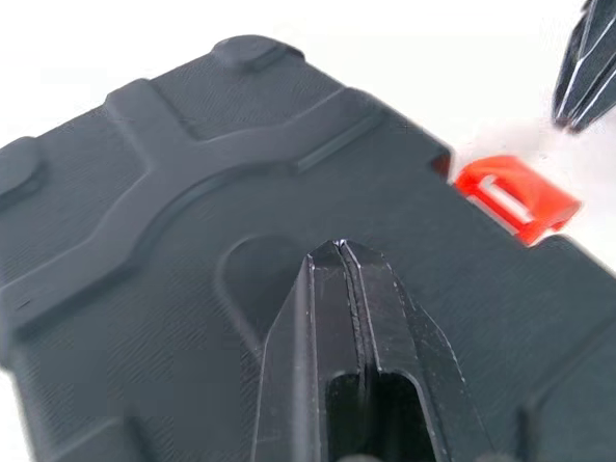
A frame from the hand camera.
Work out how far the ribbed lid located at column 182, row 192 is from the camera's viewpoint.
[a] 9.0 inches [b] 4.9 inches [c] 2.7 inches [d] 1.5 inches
[b] 4.9 inches
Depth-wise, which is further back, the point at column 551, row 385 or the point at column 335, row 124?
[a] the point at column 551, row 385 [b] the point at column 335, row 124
[b] the point at column 335, row 124
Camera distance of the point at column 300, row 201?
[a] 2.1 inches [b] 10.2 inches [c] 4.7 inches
[c] 4.7 inches
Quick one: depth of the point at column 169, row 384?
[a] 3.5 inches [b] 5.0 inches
[a] 3.5 inches
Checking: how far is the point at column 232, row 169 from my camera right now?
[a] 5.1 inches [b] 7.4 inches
[a] 5.1 inches
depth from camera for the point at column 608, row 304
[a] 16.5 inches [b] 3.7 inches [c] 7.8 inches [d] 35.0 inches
[b] 3.7 inches
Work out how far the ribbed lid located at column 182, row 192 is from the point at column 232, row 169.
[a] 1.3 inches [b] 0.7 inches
[b] 0.7 inches
